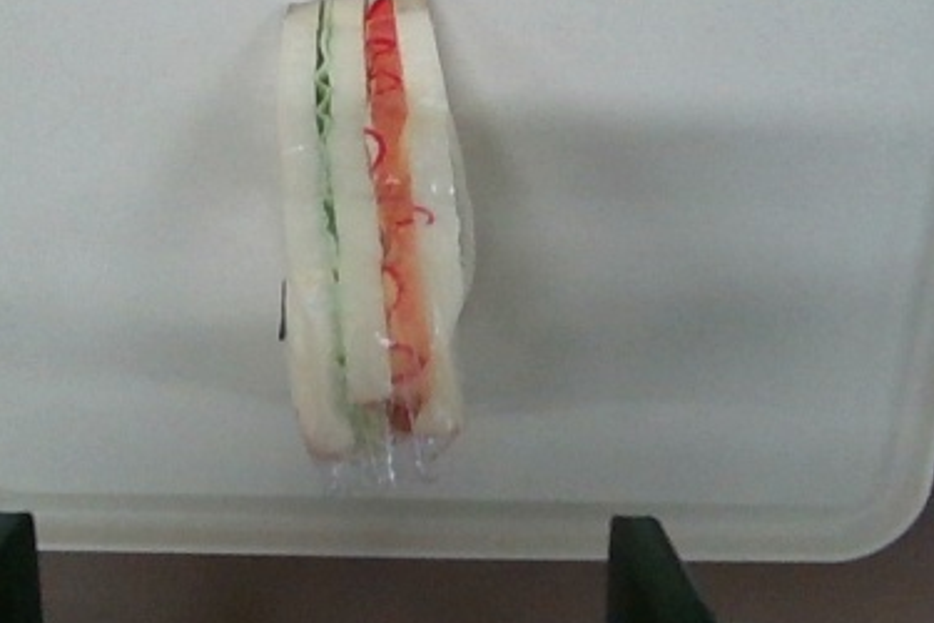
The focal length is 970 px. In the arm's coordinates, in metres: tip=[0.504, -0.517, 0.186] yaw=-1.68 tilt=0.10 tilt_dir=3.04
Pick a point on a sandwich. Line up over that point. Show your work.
Sandwich: at (374, 233)
Going straight down, the gripper lands at: (353, 323)
Error right in the picture ≈ 0.005 m
Error up in the picture ≈ 0.019 m
Picture right, in the arm's axes = (cos(yaw), sin(yaw)) = (cos(-1.68), sin(-1.68)) = (-0.109, -0.994)
Picture up, in the arm's axes = (-sin(yaw), cos(yaw)) = (0.994, -0.109)
Move = error right · picture right + error up · picture up = 0.005 · (-0.109, -0.994) + 0.019 · (0.994, -0.109) = (0.018, -0.007) m
Goal = tip + move = (0.504, -0.517) + (0.018, -0.007) = (0.522, -0.524) m
Length of the move = √(0.018² + (-0.007)²) = 0.019 m
Already lined up (within 0.02 m)? 0.019 < 0.02, so yes
